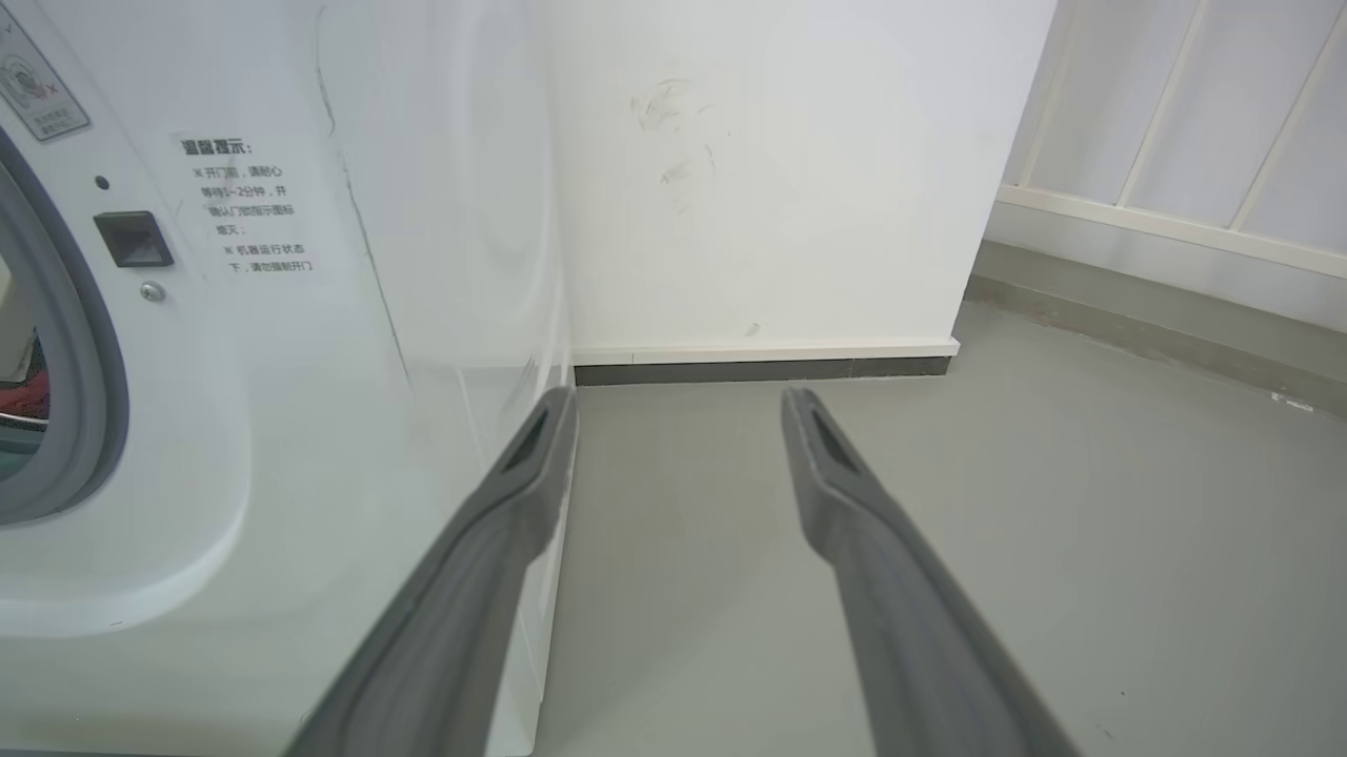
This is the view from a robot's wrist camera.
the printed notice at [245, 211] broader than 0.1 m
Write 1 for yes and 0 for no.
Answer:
0
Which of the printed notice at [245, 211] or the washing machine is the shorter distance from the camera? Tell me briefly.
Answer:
Going with the printed notice.
